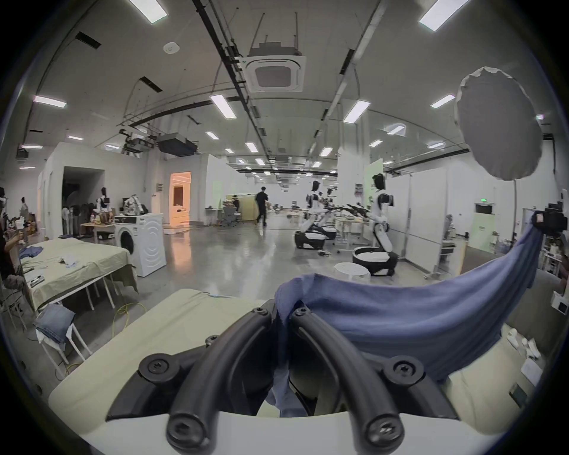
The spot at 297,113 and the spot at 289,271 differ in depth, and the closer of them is the spot at 289,271.
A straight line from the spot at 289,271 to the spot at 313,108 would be 671 centimetres long.
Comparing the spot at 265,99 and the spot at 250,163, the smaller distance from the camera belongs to the spot at 265,99.
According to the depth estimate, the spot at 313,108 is 588 centimetres from the camera.
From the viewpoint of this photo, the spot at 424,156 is 651 centimetres away.
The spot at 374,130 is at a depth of 649 centimetres.
